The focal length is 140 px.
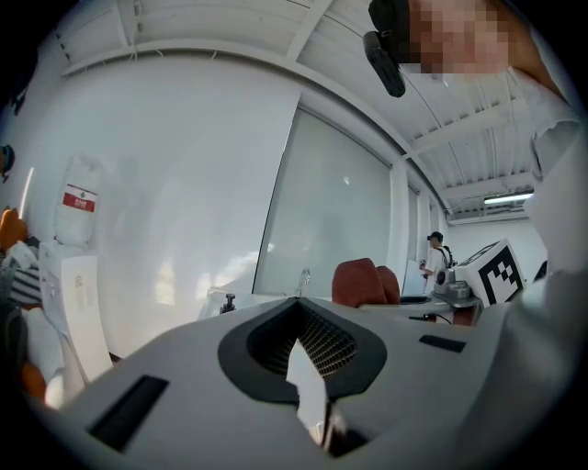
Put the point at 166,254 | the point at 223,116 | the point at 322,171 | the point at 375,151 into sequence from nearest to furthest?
the point at 166,254
the point at 223,116
the point at 322,171
the point at 375,151

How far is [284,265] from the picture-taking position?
1.016 m

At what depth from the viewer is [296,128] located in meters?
1.160

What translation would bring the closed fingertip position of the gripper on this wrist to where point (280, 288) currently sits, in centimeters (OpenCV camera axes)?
(-11.5, 36.7, 88.0)

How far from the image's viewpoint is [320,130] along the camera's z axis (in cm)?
128.3

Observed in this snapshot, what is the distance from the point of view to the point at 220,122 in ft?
2.429

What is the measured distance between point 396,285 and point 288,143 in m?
1.309

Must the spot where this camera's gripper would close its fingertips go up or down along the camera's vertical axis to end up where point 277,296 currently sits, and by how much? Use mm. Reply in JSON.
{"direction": "down", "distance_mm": 366}

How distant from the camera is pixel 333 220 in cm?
124.1

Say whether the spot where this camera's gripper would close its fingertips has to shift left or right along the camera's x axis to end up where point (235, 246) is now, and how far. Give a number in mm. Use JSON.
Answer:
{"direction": "left", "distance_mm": 345}

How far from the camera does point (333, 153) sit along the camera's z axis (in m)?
1.328

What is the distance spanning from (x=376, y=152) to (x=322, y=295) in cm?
199.1

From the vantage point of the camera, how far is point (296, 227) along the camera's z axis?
3.547 feet

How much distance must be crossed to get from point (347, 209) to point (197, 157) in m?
1.320

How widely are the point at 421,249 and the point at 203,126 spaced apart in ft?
11.022

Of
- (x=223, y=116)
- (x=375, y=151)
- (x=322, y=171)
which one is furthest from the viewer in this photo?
(x=375, y=151)

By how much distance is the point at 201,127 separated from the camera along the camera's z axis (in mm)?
689

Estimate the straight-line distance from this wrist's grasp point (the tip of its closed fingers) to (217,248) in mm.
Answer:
741

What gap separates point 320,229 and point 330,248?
19.9cm

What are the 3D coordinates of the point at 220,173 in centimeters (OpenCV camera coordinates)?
(-44.8, -35.1, 73.4)

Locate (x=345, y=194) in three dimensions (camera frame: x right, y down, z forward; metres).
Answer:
(0.520, -0.394, 1.341)

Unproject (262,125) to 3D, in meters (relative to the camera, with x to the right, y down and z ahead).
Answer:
(-0.241, -0.795, 0.861)

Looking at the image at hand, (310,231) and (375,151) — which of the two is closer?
(310,231)

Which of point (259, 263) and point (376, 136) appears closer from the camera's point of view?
point (259, 263)

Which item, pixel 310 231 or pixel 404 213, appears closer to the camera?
pixel 310 231

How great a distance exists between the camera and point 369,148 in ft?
5.256

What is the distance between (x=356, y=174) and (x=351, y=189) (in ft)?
0.751
